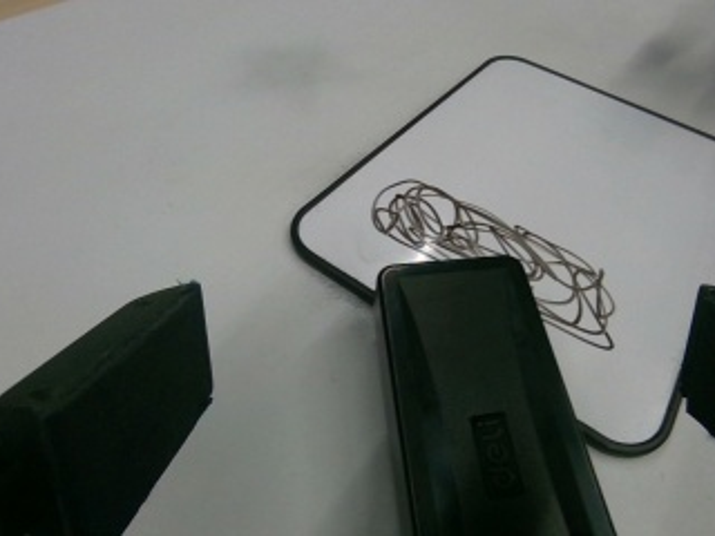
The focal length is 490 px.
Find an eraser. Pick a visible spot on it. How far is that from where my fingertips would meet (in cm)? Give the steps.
Where the fingertips would meet: at (443, 300), depth ≈ 11.4 cm
Eraser: at (488, 391), depth ≈ 13.4 cm
Ahead = object depth − fingertip depth = 13.4 − 11.4 = 2.0 cm
Right of the fingertips ≈ 1.4 cm
Down from the fingertips ≈ 2.7 cm
Total distance = √(ahead² + right² + down²) = √(2.0² + 1.4² + 2.7²) = 3.6 cm
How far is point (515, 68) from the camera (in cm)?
30.2
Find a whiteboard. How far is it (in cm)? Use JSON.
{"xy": [599, 168], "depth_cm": 24.7}
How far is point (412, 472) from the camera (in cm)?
12.0
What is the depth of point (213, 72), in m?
0.277
